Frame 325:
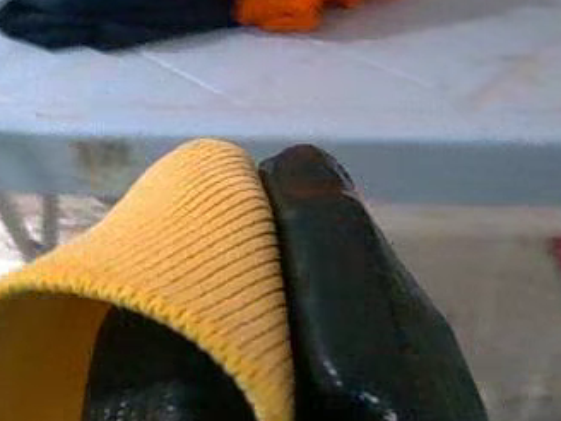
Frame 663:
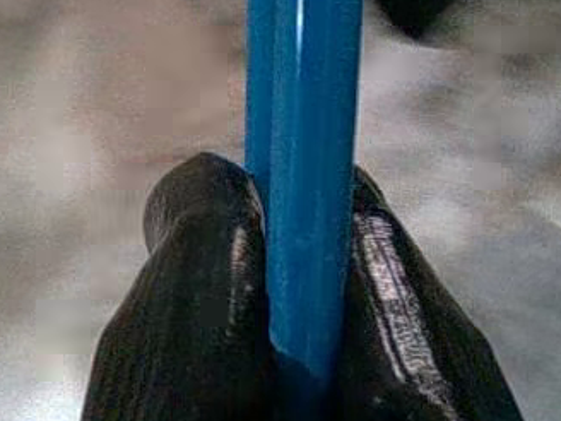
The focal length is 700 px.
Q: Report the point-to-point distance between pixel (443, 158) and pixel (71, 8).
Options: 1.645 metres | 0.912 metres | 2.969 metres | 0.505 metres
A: 0.505 metres
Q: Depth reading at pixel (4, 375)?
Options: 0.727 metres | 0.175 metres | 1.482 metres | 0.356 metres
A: 0.727 metres
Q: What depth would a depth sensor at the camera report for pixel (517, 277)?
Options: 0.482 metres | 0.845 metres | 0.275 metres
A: 0.845 metres
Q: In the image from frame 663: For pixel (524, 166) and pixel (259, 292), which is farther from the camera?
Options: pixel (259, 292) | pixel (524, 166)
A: pixel (524, 166)
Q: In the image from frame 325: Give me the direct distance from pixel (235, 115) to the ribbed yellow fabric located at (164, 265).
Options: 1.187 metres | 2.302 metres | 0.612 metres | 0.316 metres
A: 0.316 metres
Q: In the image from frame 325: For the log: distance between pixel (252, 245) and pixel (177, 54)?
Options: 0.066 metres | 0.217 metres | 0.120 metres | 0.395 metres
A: 0.395 metres
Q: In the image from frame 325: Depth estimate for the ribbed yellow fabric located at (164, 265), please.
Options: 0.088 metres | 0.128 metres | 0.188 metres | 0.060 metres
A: 0.060 metres
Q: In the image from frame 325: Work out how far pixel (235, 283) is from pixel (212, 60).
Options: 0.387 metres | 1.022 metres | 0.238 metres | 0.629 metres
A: 0.387 metres
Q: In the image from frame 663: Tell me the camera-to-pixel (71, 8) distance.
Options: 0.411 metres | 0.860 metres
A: 0.860 metres
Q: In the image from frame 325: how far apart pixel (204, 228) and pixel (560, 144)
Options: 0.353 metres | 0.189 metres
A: 0.353 metres
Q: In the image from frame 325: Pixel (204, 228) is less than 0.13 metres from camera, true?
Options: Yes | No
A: Yes
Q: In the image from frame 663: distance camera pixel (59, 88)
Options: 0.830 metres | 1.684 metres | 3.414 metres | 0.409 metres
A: 0.830 metres
